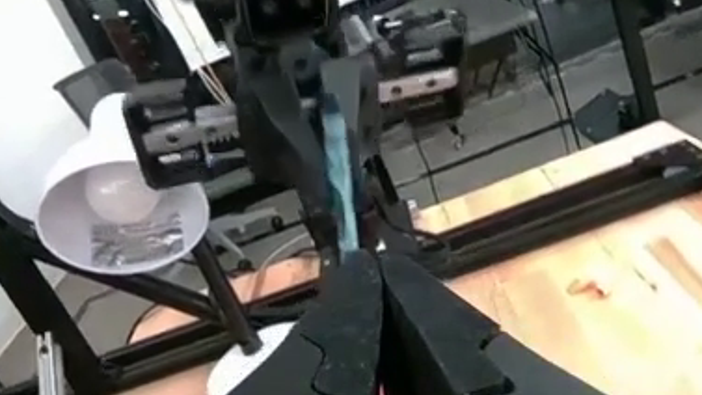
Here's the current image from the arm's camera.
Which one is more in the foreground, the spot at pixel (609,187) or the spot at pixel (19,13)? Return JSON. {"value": "spot at pixel (609,187)"}
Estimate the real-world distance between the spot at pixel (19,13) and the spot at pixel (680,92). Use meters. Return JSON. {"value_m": 3.277}
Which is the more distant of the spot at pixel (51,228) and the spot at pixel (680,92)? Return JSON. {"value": "spot at pixel (680,92)"}
